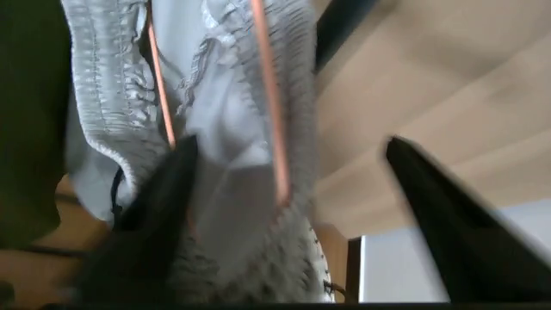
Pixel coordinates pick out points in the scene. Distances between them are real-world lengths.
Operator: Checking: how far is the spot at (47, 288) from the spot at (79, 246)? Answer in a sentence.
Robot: The vector from the spot at (47, 288) to the spot at (79, 246) has a length of 5.0 in.
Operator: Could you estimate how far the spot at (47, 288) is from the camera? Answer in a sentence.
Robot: The spot at (47, 288) is at a depth of 31.6 in.
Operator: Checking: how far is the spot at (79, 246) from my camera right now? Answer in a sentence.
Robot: The spot at (79, 246) sits 34.3 in from the camera.
